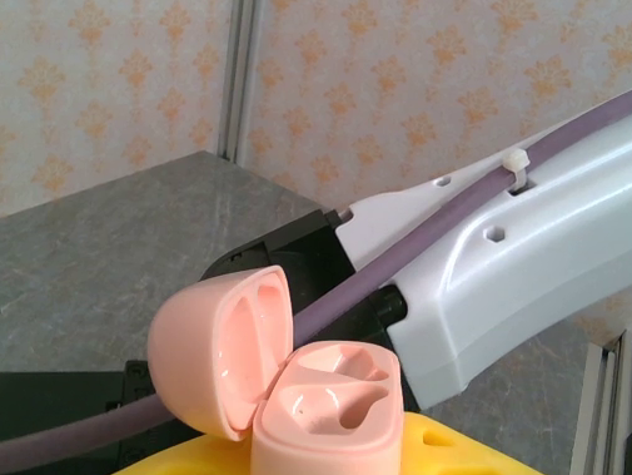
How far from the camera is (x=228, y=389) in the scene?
0.064 metres

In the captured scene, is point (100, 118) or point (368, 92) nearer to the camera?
point (100, 118)

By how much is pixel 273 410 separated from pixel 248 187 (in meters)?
0.776

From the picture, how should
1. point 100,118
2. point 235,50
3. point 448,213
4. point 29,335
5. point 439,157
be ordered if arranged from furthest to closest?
point 235,50 → point 439,157 → point 100,118 → point 29,335 → point 448,213

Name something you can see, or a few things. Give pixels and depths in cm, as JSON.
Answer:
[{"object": "open charging case", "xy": [326, 424], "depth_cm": 7.2}]

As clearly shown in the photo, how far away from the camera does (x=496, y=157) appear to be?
166mm

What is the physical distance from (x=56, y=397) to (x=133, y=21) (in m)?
0.643

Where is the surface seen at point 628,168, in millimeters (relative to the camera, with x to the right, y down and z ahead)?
(94, -21, 147)

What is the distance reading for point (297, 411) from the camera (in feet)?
0.231

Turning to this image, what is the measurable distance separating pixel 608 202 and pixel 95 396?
0.586 feet

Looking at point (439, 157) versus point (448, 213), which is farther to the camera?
point (439, 157)

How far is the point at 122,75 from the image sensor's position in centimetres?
70.1

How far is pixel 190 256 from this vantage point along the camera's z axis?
0.634 m

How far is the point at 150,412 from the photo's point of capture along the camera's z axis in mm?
120

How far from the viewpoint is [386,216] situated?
168 mm

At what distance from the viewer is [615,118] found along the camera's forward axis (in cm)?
15.7

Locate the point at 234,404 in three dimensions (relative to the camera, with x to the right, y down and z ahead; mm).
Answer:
(-11, 22, 64)
